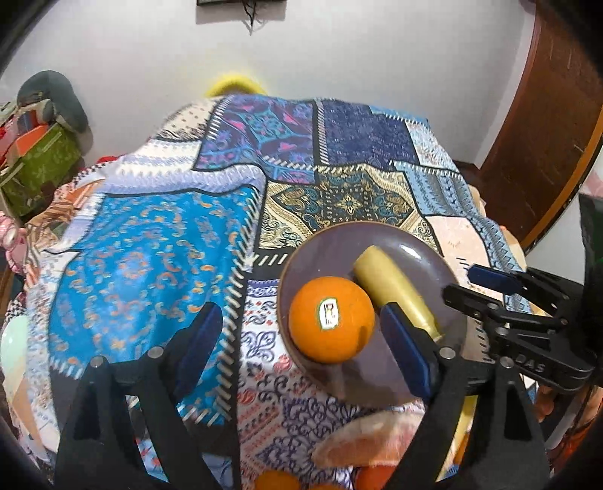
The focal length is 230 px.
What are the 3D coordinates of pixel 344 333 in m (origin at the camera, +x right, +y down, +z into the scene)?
(0.028, 0.060, 0.145)

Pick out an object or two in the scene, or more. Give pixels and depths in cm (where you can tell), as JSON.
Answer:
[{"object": "wooden door", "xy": [546, 112]}, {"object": "orange", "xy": [332, 319], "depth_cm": 14.4}, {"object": "patchwork cloth", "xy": [150, 264], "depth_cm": 18.7}, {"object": "dark purple plate", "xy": [426, 252], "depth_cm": 24.0}]

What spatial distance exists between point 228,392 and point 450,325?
0.22 m

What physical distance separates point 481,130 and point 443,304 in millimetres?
2106

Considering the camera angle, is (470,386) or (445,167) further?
(445,167)

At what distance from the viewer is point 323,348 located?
14.5cm

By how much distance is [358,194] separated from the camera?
0.32 metres

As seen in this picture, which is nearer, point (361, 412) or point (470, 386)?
point (470, 386)

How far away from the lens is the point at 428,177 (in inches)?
15.30

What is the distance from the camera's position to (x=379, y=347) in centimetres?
18.6

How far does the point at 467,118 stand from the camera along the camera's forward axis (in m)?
1.27

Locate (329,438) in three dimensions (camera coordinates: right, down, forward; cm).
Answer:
(2.1, 15.0, 13.0)

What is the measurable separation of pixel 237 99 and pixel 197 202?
11.14 inches

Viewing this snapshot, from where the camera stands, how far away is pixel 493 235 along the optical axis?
29.5cm

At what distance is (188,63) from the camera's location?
0.75 m

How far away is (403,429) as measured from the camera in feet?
0.37

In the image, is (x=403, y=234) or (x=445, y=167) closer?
(x=403, y=234)

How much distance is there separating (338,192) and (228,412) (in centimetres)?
30.3
